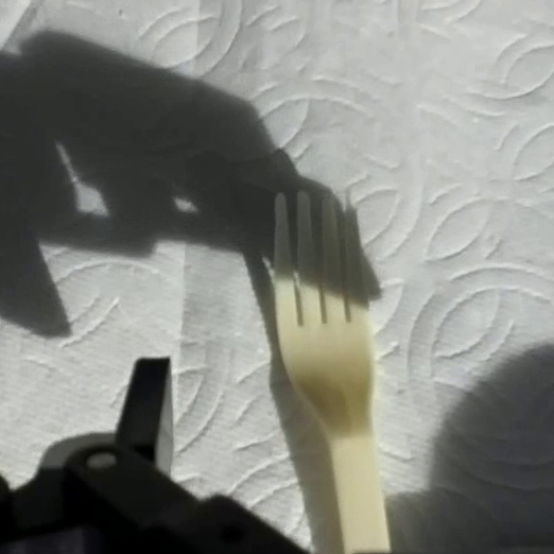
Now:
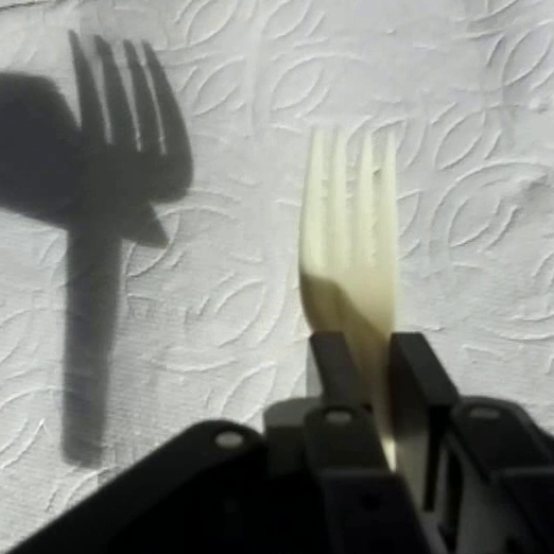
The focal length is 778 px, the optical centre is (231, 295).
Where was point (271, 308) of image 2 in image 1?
[404, 220]
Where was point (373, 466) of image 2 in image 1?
on the gripper
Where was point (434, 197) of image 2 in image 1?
out of view
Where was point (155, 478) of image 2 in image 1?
on the gripper
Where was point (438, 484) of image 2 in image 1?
on the gripper
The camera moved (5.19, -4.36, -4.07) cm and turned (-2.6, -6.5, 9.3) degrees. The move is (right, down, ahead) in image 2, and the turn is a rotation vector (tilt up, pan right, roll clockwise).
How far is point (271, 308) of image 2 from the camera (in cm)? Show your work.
Match in image 1: (404, 220)
Lens distortion: small
Corrected for the turn = (404, 220) rotated by (2.6, 6.5, -9.3) degrees = (482, 146)
Disparity in x = 482 − 271 = 211 px
Pixels from centre = 482 − 231 = 251 px
Depth = (focal length × move right − pixels from centre × move ahead) / disparity = (778 × 5.19 − 251 × (-4.07)) / 211 = (4037.82 − (-1021.57)) / 211 = 5059.39 / 211 = 24.0 cm
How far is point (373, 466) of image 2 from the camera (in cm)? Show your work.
Match in image 1: it moves with the camera, so can't triangulate
Depth by eye ≈ 11.0 cm
